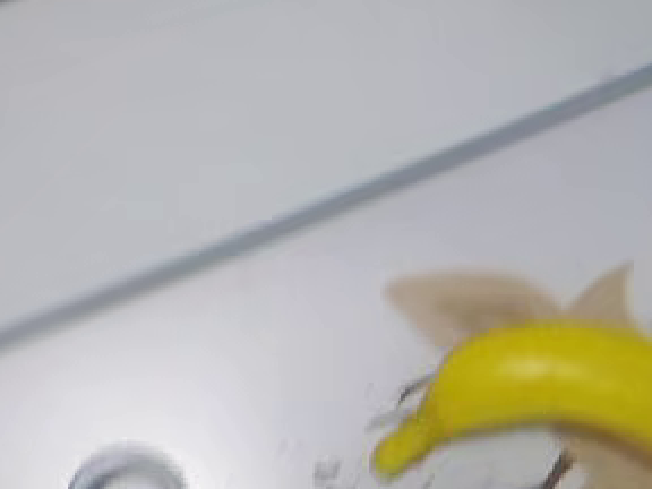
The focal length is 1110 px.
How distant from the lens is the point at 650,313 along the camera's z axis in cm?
38.6

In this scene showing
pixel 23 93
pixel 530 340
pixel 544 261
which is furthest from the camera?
pixel 23 93

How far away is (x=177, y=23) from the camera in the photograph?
17.07 inches

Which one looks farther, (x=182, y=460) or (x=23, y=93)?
(x=23, y=93)

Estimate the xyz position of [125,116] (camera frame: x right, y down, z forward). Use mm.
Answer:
(-75, -48, 419)

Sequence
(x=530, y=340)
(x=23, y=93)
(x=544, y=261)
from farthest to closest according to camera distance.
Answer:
1. (x=23, y=93)
2. (x=544, y=261)
3. (x=530, y=340)

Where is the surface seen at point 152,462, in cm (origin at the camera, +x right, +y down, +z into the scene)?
(-5.8, 7.3, 36.7)

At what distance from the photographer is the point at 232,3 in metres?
0.437

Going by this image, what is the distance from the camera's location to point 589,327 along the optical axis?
369 mm

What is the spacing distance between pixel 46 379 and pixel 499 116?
0.190 metres

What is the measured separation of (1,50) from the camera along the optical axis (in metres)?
0.429

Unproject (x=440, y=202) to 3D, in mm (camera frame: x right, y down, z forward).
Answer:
(41, -15, 403)

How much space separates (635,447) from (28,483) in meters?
0.202

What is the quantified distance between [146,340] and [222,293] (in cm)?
3.2

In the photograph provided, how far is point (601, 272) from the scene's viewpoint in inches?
15.44

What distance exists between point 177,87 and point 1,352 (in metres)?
0.120

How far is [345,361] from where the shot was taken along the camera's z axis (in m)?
0.380

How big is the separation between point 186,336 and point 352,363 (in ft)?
0.191

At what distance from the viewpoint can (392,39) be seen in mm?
431

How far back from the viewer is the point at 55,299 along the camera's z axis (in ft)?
1.286

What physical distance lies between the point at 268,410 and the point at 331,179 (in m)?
0.090

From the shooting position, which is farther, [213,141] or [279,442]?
[213,141]
